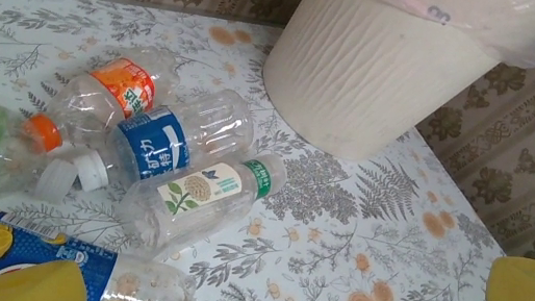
### Were the photo printed and hung upside down on a wall, which of the green cap at 262,176 or the orange label at 112,86 would be seen nearer the floor?
1: the green cap
2: the orange label
2

### For someone standing opposite the camera and facing it, is the green cap at 262,176 to their right or left of the blue label at 175,134?
1: right
2: left
2

### To line the green cap at 262,176 up vertically with the blue label at 175,134 in the picture, must the green cap at 262,176 slide to the right?
1: no
2: yes
1

### If this photo were flipped left to right, which half would the part of the bin at 379,77 appear in, right or left?
1: left
2: right
1

